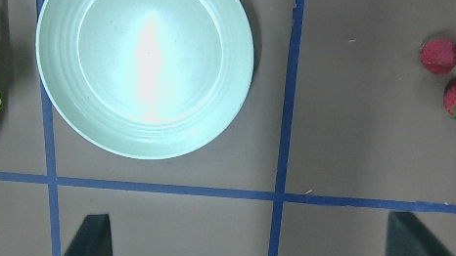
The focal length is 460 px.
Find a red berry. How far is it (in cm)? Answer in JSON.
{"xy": [438, 53], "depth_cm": 39.2}
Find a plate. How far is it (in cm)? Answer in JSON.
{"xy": [145, 43], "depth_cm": 42.9}
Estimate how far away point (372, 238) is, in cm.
48.0
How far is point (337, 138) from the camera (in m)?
0.449
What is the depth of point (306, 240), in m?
0.487
